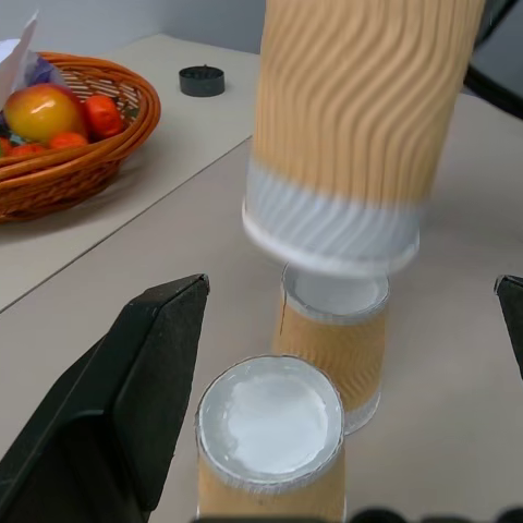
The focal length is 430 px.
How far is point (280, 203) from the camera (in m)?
0.148
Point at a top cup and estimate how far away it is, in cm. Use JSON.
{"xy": [362, 76], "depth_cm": 12.1}
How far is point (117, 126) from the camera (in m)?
0.418
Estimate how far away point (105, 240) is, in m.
0.339
